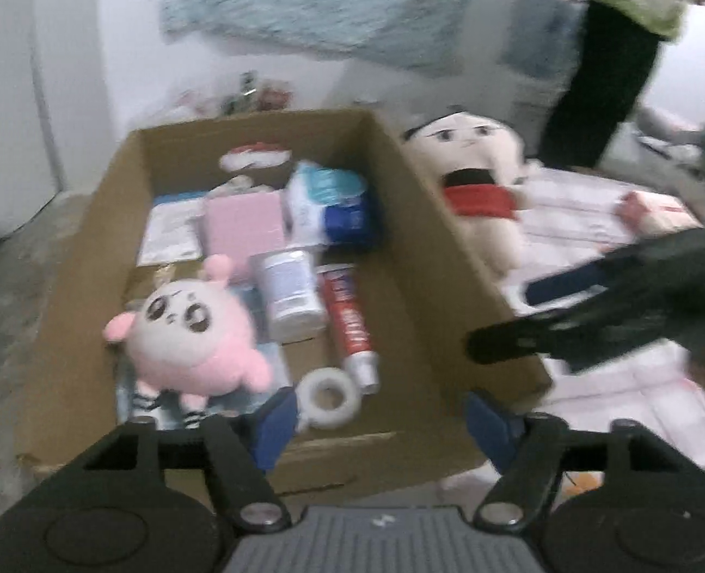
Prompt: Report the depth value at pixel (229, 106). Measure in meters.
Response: 1.519 meters

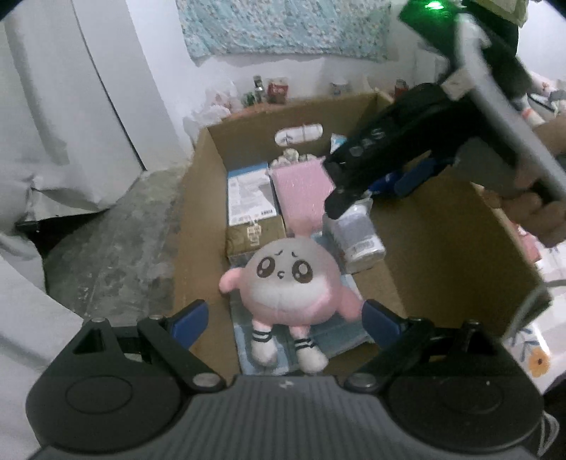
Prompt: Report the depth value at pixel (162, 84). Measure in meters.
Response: 1.034 meters

